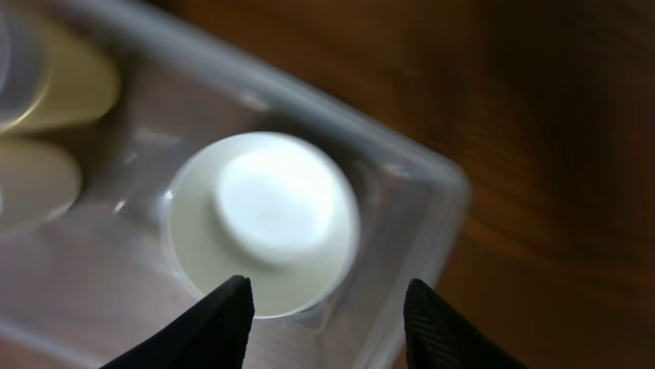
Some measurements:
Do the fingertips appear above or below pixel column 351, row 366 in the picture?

above

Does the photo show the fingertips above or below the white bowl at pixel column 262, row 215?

below

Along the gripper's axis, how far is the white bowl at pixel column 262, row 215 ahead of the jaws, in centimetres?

16.4

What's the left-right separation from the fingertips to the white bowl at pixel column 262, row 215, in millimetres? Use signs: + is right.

-52

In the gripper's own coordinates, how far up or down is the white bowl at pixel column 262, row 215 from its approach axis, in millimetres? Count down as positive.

66

